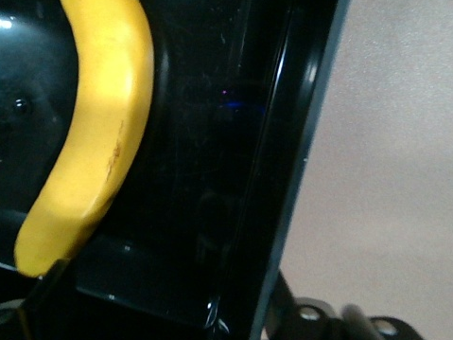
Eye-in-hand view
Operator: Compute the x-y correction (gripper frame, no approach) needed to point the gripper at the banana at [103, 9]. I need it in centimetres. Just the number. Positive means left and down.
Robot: (3.0, -11.8)
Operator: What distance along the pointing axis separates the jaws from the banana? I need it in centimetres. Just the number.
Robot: 2.7
